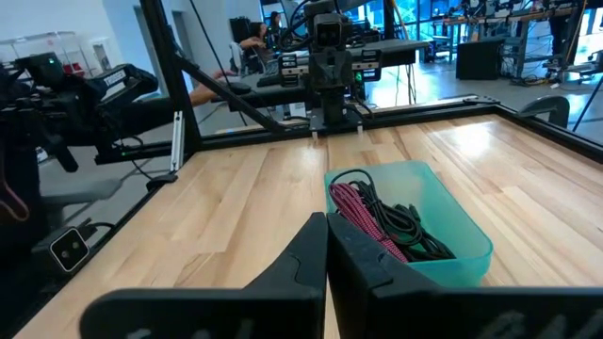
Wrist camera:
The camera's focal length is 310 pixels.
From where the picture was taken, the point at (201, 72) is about 28.0 inches away.
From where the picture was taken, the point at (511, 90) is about 152.5 inches away.
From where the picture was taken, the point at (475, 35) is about 188.8 inches away.
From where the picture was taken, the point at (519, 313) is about 1.4 inches away.
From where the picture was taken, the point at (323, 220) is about 3.8 inches away.
